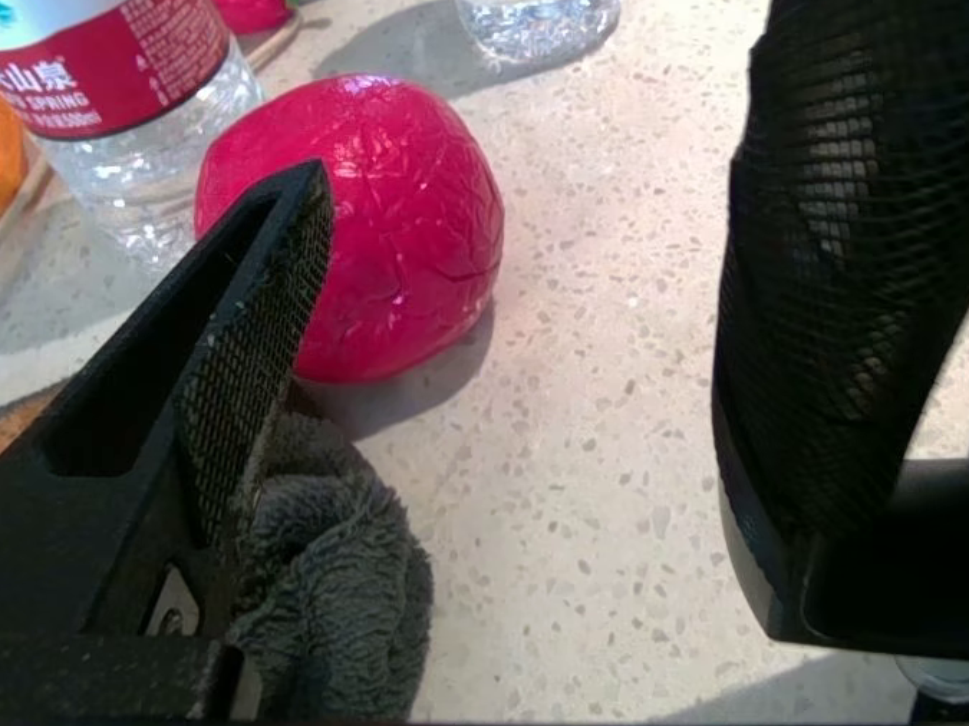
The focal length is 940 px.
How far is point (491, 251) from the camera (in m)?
0.24
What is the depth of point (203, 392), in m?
0.09
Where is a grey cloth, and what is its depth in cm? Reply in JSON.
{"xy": [332, 624], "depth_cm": 18.5}
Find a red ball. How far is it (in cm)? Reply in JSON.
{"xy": [415, 251], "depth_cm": 21.9}
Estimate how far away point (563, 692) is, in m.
0.20
